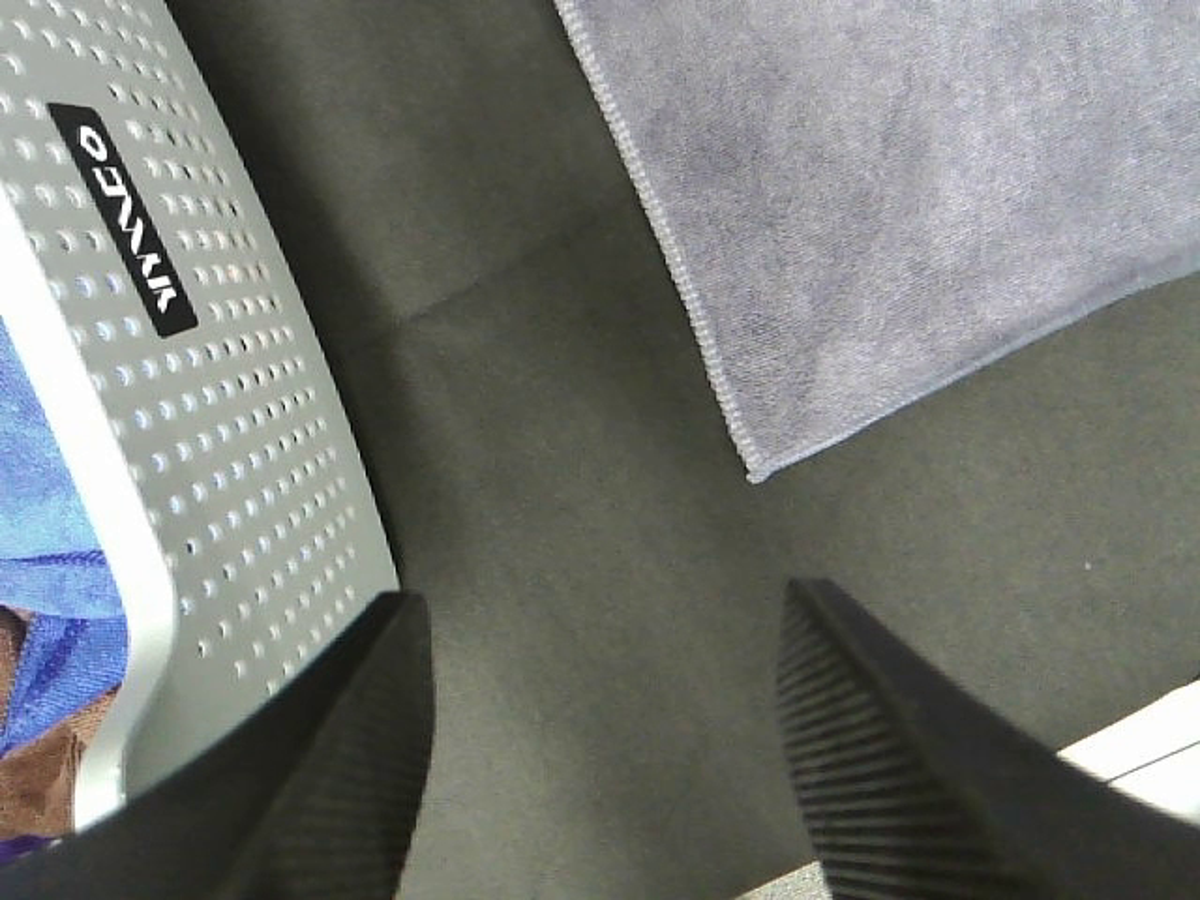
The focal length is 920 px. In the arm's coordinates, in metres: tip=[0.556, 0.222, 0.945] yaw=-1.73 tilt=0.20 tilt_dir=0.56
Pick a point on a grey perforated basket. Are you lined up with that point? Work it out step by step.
Grey perforated basket: pixel (201, 430)
Going straight down, the gripper lands at: (664, 370)
Offset right in the image ~ -0.109 m
Offset up in the image ~ 0.001 m
Image right, in the arm's axes = (cos(yaw), sin(yaw)) = (cos(-1.73), sin(-1.73)) = (-0.159, -0.987)
Image up, in the arm's axes = (-sin(yaw), cos(yaw)) = (0.987, -0.159)
Move = offset right * image right + offset up * image up = -0.109 * (-0.159, -0.987) + 0.001 * (0.987, -0.159) = (0.018, 0.107) m
Target = tip + move = (0.556, 0.222) + (0.018, 0.107) = (0.574, 0.329) m
Distance to move = sqrt(0.018**2 + 0.107**2) = 0.109 m
Lined up (within 0.02 m)? 0.109 >= 0.02, so no
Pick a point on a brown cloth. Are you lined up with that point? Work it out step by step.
Brown cloth: pixel (40, 769)
Going straight down, the gripper lands at: (664, 370)
Offset right in the image ~ -0.186 m
Offset up in the image ~ -0.118 m
Image right, in the arm's axes = (cos(yaw), sin(yaw)) = (cos(-1.73), sin(-1.73)) = (-0.159, -0.987)
Image up, in the arm's axes = (-sin(yaw), cos(yaw)) = (0.987, -0.159)
Move = offset right * image right + offset up * image up = -0.186 * (-0.159, -0.987) + (-0.118) * (0.987, -0.159) = (-0.087, 0.202) m
Target = tip + move = (0.556, 0.222) + (-0.087, 0.202) = (0.469, 0.424) m
Distance to move = sqrt((-0.087)**2 + 0.202**2) = 0.220 m
Lined up (within 0.02 m)? 0.220 >= 0.02, so no
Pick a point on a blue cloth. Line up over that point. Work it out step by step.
Blue cloth: pixel (57, 576)
Going straight down, the gripper lands at: (664, 370)
Offset right in the image ~ -0.192 m
Offset up in the image ~ -0.064 m
Image right, in the arm's axes = (cos(yaw), sin(yaw)) = (cos(-1.73), sin(-1.73)) = (-0.159, -0.987)
Image up, in the arm's axes = (-sin(yaw), cos(yaw)) = (0.987, -0.159)
Move = offset right * image right + offset up * image up = -0.192 * (-0.159, -0.987) + (-0.064) * (0.987, -0.159) = (-0.033, 0.200) m
Target = tip + move = (0.556, 0.222) + (-0.033, 0.200) = (0.523, 0.422) m
Distance to move = sqrt((-0.033)**2 + 0.200**2) = 0.203 m
Lined up already (within 0.02 m)? 0.203 >= 0.02, so no
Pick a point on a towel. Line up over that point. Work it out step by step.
Towel: pixel (893, 188)
Going straight down, the gripper lands at: (664, 370)
Offset right in the image ~ 0.074 m
Offset up in the image ~ 0.065 m
Image right, in the arm's axes = (cos(yaw), sin(yaw)) = (cos(-1.73), sin(-1.73)) = (-0.159, -0.987)
Image up, in the arm's axes = (-sin(yaw), cos(yaw)) = (0.987, -0.159)
Move = offset right * image right + offset up * image up = 0.074 * (-0.159, -0.987) + 0.065 * (0.987, -0.159) = (0.052, -0.083) m
Target = tip + move = (0.556, 0.222) + (0.052, -0.083) = (0.608, 0.139) m
Distance to move = sqrt(0.052**2 + (-0.083)**2) = 0.098 m
Lined up already (within 0.02 m)? 0.098 >= 0.02, so no
